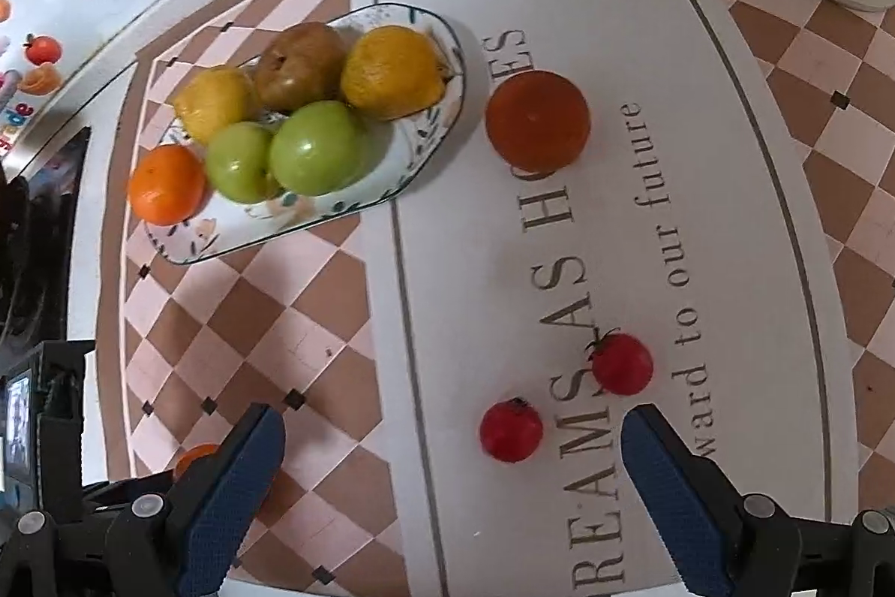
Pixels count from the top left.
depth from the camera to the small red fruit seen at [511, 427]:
21.5 cm
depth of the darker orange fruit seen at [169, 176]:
28.5 cm
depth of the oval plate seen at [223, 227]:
31.2 cm
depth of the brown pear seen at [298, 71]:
25.0 cm
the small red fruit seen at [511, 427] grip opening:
3.2 cm
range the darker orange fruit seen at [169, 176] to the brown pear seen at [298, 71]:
12.8 cm
